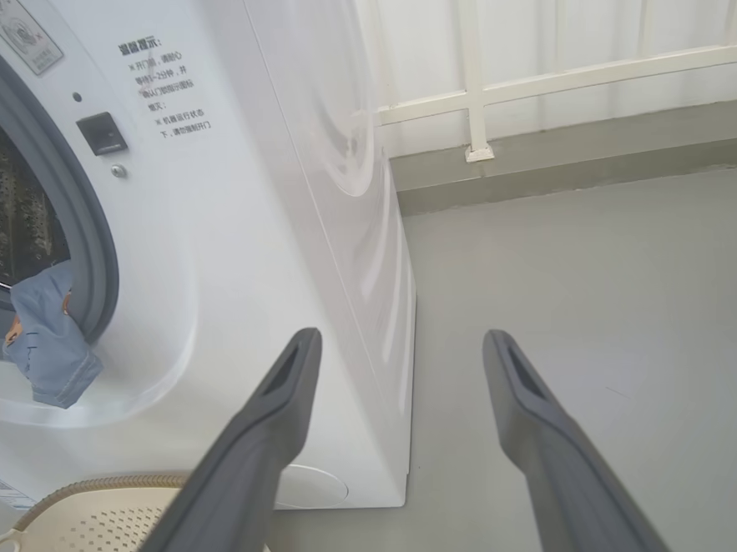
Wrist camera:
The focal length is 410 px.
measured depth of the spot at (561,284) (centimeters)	75.6
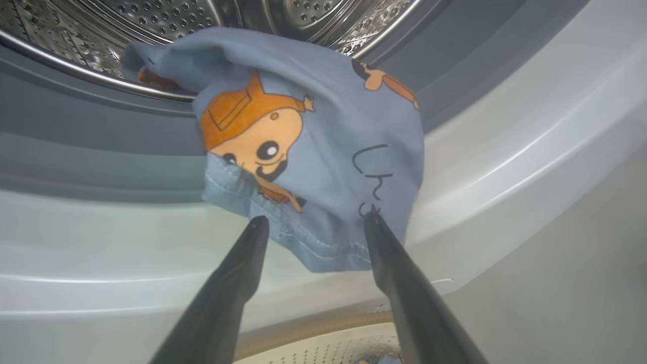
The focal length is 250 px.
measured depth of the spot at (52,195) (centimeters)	11.0
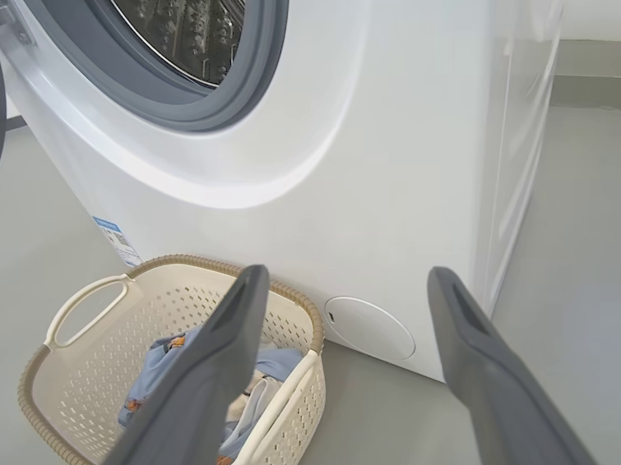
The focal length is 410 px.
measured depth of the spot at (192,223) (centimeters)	51.1
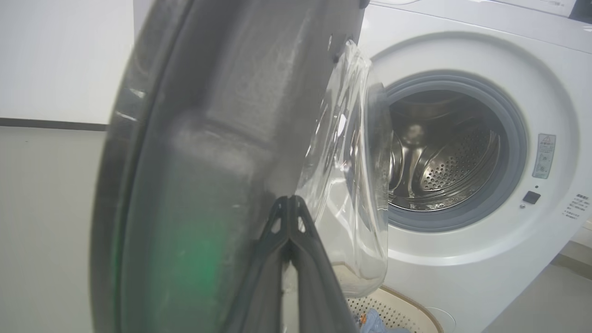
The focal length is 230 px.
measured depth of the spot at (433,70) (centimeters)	42.6
